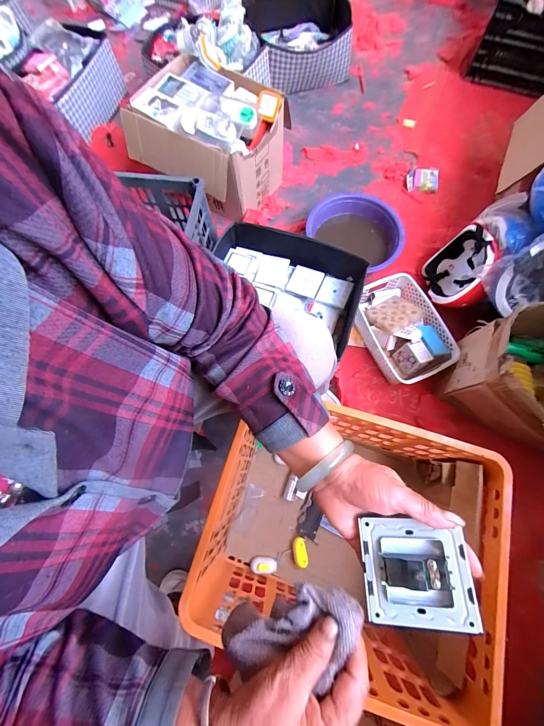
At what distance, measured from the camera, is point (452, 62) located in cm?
134.3

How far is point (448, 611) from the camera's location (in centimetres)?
24.5

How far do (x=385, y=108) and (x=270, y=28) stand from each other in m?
0.69

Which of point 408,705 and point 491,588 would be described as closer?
point 408,705

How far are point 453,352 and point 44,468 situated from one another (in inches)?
34.30

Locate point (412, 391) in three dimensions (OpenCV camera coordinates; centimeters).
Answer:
(39.7, 8.2, 81.9)

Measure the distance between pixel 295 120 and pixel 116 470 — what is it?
1.42 meters

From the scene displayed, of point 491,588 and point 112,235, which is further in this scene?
point 491,588

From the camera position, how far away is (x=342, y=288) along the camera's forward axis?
0.82 meters

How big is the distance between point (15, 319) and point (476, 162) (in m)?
1.51

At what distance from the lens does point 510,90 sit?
1188mm

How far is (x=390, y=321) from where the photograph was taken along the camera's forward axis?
31.75 inches

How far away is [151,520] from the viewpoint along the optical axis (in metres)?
0.31

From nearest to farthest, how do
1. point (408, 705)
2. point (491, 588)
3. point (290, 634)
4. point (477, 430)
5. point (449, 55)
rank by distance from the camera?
1. point (290, 634)
2. point (408, 705)
3. point (491, 588)
4. point (477, 430)
5. point (449, 55)

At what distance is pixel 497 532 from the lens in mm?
472

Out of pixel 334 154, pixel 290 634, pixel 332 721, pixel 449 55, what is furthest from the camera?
pixel 449 55

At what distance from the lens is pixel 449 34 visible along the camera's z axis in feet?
4.49

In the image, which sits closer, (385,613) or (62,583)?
(62,583)

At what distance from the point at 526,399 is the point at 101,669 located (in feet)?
2.39

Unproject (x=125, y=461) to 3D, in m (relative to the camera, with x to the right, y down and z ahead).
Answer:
(-0.124, 0.083, 0.246)

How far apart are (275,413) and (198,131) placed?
2.922 ft

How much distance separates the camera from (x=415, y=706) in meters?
0.41

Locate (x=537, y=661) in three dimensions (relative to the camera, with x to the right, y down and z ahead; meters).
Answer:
(0.575, 0.647, 0.628)
